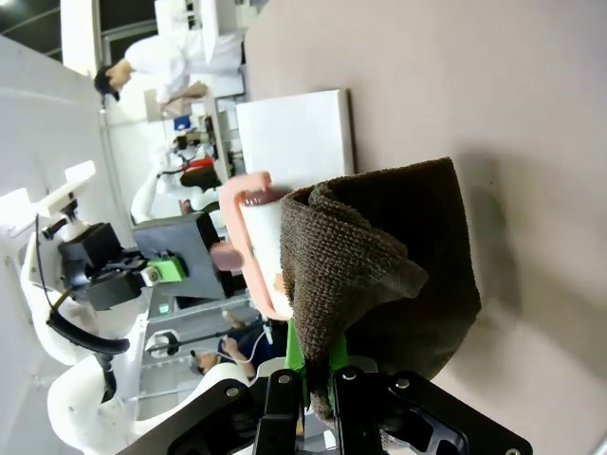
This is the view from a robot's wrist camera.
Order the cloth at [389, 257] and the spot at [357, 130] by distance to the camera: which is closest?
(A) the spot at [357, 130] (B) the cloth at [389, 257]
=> B
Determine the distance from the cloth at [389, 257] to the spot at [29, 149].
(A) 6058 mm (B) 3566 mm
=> B
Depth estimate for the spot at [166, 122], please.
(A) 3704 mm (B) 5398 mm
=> B
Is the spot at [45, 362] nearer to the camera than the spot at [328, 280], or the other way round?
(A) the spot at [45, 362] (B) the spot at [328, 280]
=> B
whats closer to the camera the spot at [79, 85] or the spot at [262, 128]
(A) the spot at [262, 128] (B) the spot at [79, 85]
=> A
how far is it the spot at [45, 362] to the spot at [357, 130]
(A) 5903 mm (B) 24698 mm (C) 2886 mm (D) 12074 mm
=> C
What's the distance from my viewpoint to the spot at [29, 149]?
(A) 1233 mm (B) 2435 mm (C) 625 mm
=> B
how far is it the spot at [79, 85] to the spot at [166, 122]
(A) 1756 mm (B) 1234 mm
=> A
